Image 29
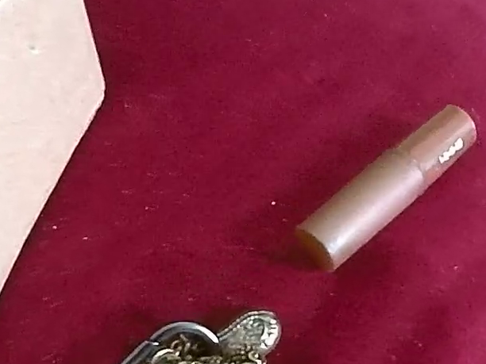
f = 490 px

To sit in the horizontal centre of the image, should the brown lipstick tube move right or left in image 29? left
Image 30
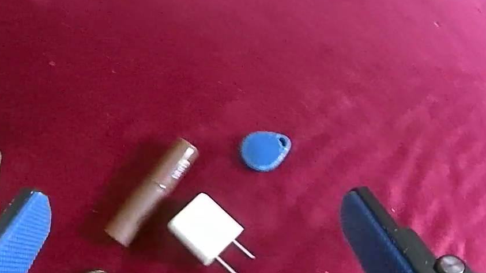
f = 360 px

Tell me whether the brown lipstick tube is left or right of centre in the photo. left
